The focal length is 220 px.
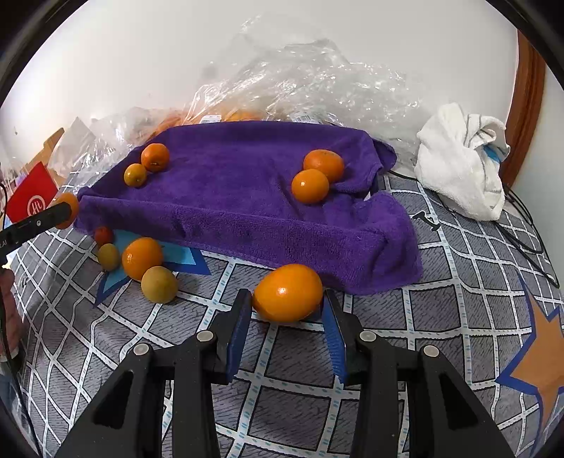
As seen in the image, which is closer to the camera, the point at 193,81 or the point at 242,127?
the point at 242,127

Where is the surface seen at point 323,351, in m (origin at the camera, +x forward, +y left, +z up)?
(0.111, -0.021, -0.063)

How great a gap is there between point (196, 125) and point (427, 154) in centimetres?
34.5

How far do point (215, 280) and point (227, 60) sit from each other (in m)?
0.423

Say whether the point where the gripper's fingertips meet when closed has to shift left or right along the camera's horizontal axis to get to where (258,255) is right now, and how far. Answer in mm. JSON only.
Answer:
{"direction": "left", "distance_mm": 20}

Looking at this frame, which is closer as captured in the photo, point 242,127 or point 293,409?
point 293,409

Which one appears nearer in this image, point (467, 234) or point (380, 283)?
point (380, 283)

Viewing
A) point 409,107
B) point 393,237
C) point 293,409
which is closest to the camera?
point 293,409

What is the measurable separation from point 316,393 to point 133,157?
13.96 inches

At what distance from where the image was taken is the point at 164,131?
0.992ft

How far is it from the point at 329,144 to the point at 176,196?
0.657ft

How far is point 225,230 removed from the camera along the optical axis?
5.82 inches

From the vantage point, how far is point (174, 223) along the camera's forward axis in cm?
15.5

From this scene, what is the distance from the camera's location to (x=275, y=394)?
0.311 feet

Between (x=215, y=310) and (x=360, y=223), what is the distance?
125 millimetres

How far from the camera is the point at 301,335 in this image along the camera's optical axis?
0.391 ft

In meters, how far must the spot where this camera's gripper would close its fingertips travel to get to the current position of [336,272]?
0.035

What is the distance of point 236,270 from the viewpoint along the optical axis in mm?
154

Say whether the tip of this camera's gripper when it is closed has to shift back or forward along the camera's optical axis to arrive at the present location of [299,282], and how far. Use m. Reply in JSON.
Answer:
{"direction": "back", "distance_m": 0.022}

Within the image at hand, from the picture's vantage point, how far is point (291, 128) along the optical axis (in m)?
0.276

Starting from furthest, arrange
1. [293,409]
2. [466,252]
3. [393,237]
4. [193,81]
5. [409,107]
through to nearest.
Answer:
[193,81] → [409,107] → [466,252] → [393,237] → [293,409]

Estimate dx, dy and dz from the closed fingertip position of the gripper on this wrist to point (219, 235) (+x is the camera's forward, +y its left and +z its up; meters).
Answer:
(0.023, 0.049, 0.040)

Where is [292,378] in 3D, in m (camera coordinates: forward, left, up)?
(0.101, -0.003, -0.075)

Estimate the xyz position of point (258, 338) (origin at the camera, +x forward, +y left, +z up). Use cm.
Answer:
(11.8, 1.6, -5.8)

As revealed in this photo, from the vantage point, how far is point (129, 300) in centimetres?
13.3

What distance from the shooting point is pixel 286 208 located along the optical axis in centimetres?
19.2

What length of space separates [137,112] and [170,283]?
43.6cm
